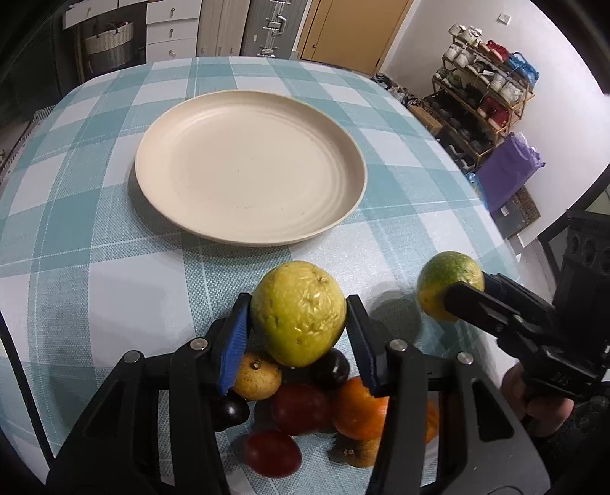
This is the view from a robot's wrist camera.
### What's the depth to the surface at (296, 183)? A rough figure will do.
Somewhere near 20 centimetres.

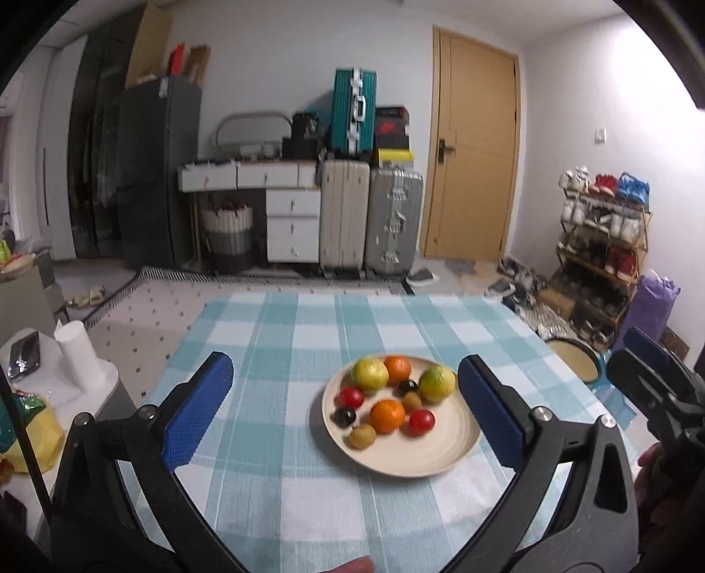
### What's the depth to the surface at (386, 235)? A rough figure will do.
Somewhere near 175 centimetres.

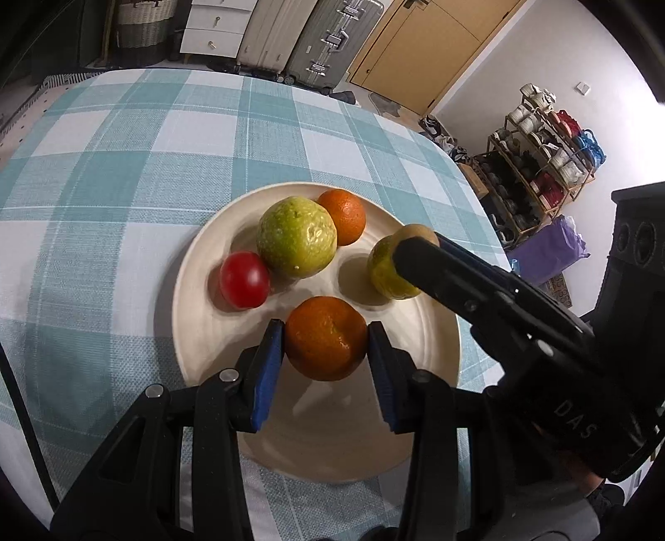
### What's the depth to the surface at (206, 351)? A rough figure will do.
Somewhere near 12 centimetres.

